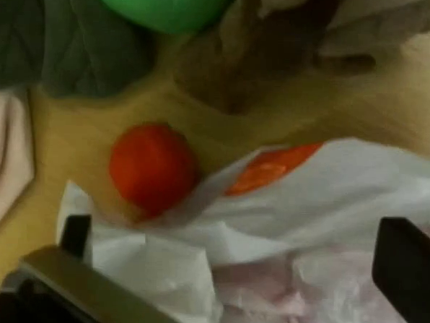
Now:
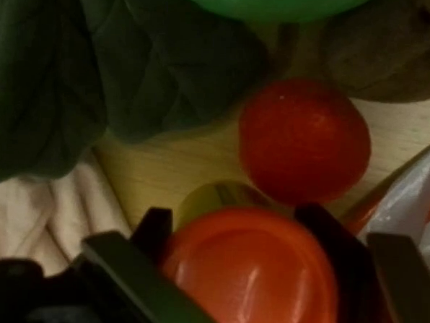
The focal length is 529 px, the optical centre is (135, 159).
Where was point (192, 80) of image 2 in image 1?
[97, 58]
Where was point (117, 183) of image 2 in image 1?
[36, 127]
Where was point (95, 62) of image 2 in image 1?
[42, 27]
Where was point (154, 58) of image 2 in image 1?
[77, 34]
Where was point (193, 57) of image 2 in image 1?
[100, 42]
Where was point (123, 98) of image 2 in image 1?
[53, 58]
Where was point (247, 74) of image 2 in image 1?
[133, 68]
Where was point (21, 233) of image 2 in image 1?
out of view
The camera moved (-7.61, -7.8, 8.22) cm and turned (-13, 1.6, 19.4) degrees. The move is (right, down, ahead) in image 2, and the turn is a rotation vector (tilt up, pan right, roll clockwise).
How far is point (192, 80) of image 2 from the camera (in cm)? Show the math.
Same point in image 1: (97, 58)
Lens distortion: small
With the camera's turn undone = (97, 58) rotated by (13, -1.6, -19.4) degrees = (24, -50)
Parallax in x = 24 − 192 = -168 px
Pixels from centre = 24 − 135 = -111 px
Depth = (focal length × move right − pixels from centre × move ahead) / parallax = (529 × (-7.61) − (-111) × 8.22) / (-168) = (-4025.69 − (-912.42)) / (-168) = -3113.27 / (-168) = 18.5 cm
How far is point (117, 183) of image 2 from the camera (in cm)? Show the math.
Same point in image 1: (36, 127)
Lens distortion: small
With the camera's turn undone = (36, 127) rotated by (13, -1.6, -19.4) degrees = (-9, 44)
Parallax in y = 44 − 183 = -139 px
Pixels from centre = 44 − 159 = -115 px
Depth = (focal length × move down − pixels from centre × move ahead) / parallax = (529 × (-7.8) − (-115) × 8.22) / (-139) = (-4126.2 − (-945.3)) / (-139) = -3180.9 / (-139) = 22.9 cm
